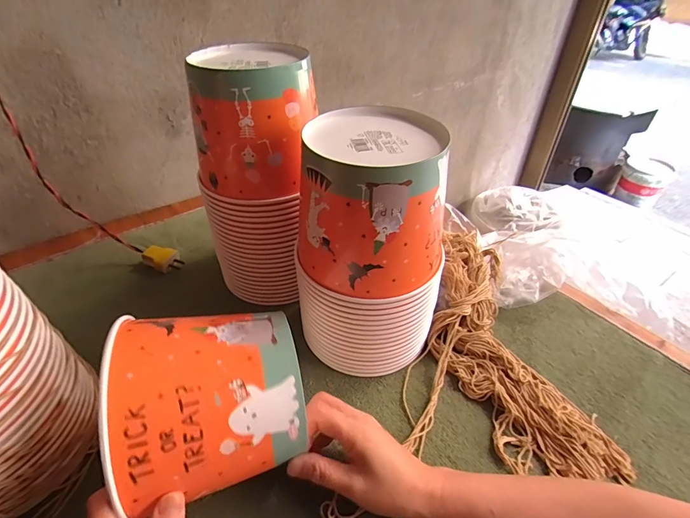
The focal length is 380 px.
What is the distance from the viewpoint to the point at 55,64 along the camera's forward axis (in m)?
0.535

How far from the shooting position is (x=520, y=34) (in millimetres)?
1131

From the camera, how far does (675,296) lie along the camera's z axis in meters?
1.673

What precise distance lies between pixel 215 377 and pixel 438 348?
0.274 metres

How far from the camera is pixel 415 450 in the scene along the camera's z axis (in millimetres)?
377

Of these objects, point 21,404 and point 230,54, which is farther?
point 230,54

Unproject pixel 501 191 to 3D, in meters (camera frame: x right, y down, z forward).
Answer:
(0.534, -0.230, 1.284)

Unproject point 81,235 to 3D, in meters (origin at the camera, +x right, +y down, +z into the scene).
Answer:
(-0.451, -0.040, 0.642)

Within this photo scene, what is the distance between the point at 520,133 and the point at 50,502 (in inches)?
62.72

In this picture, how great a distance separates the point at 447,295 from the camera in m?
0.484

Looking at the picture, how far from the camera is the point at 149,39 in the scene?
23.06 inches

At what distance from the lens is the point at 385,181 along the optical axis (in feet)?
0.967

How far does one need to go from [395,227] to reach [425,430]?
0.221 metres

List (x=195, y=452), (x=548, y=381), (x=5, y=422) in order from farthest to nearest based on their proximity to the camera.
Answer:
(x=548, y=381) > (x=5, y=422) > (x=195, y=452)

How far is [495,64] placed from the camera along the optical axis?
112.4cm

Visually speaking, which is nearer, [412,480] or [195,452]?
[195,452]

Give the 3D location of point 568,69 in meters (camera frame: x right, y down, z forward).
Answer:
(0.763, -0.644, 1.280)

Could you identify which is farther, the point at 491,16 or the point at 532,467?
the point at 491,16

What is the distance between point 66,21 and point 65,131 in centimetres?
15.4

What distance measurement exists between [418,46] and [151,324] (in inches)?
35.22

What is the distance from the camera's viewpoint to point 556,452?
0.370 metres

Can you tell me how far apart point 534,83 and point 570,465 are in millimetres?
1303

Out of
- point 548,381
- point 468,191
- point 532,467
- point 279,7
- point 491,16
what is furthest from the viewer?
point 468,191
